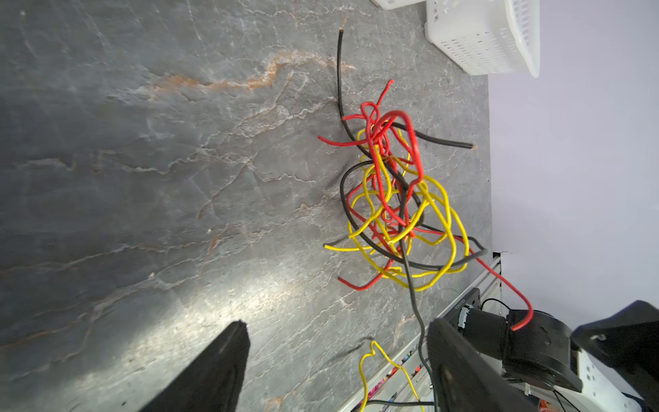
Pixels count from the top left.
For the TCP to reach the white slotted basket at pixel 486,33, what translation is needed in the TCP frame? Answer in a sentence.
Answer:
Reaching the white slotted basket at pixel 486,33 means the fingers travel 19.5 cm to the right, 13.5 cm up and 28.5 cm forward.
